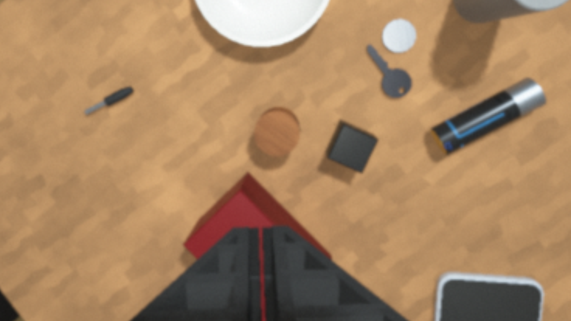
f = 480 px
**For alignment with the key, what lateral step should the arm take? Use a full sentence.**
The off-center distance of the key from the gripper centerline is 9.4 centimetres right.

**Forward gap along the gripper's pointing direction between gripper tips and the cylinder seen at x=276, y=131? Use a full sentence.**
Along the gripper's pointing direction, the cylinder seen at x=276, y=131 lies ahead of the fingertips by 19.0 centimetres.

**need to line up on the coin, how much each way
Use a full sentence.**
Centering the claw on the coin means moving it 9.9 centimetres right and 0.8 centimetres up.

**Forward gap along the gripper's pointing direction between gripper tips and the plug? Use a full sentence.**
Counting only the direction the gripper points, the plug is ahead of the jaw tips by 22.6 centimetres.

**How far is the cylinder seen at x=276, y=131 laterally from where the fingertips are? Use a full sentence.**
Laterally, the cylinder seen at x=276, y=131 lies away from the gripper tips by 1.4 centimetres right.

**How far from the camera would you say the coin is? Use a full sentence.**
The depth of the coin is 32.8 centimetres.

**the battery less than 20 centimetres from the end effector fingertips**
No.

**Distance of the block seen at x=351, y=146 from the gripper fingertips? Use a full sentence.**
The gap between the jaw tips and the block seen at x=351, y=146 is about 20.4 centimetres.

